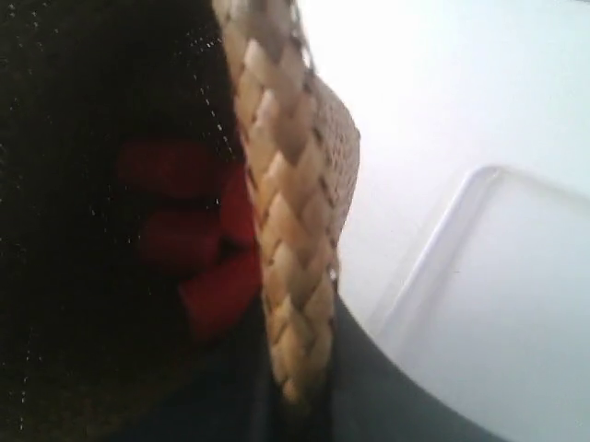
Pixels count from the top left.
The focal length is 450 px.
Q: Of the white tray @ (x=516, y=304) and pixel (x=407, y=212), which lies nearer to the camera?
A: The white tray @ (x=516, y=304)
